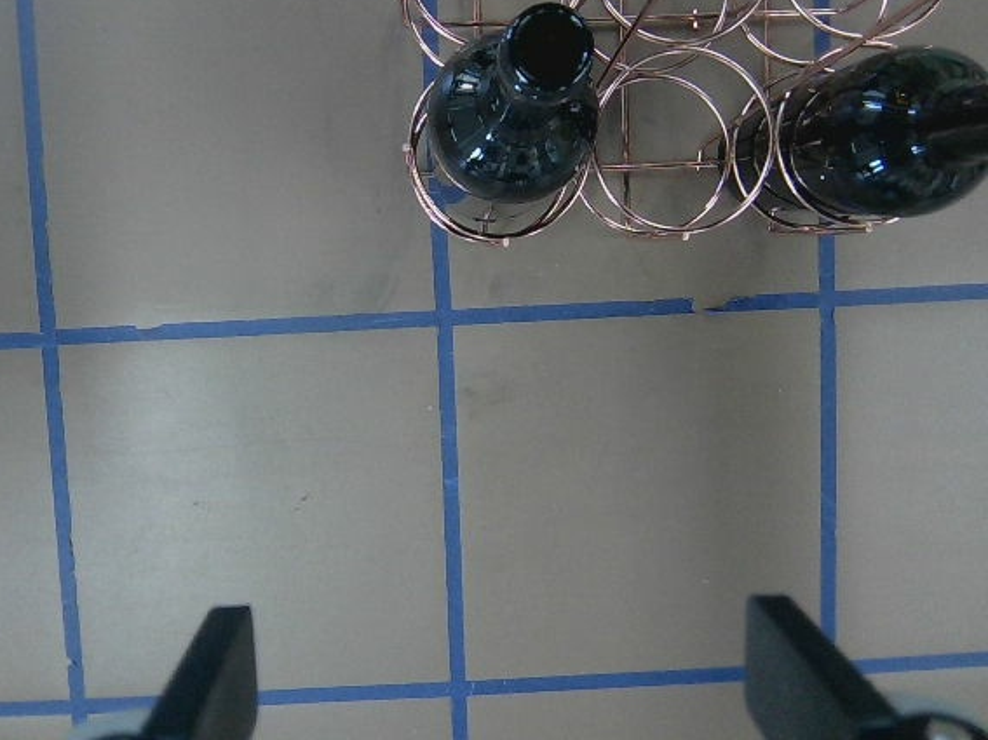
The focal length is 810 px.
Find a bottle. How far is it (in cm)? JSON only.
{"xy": [513, 100], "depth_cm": 25.6}
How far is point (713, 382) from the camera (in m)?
0.50
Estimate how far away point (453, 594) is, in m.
0.51
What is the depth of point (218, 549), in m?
0.51
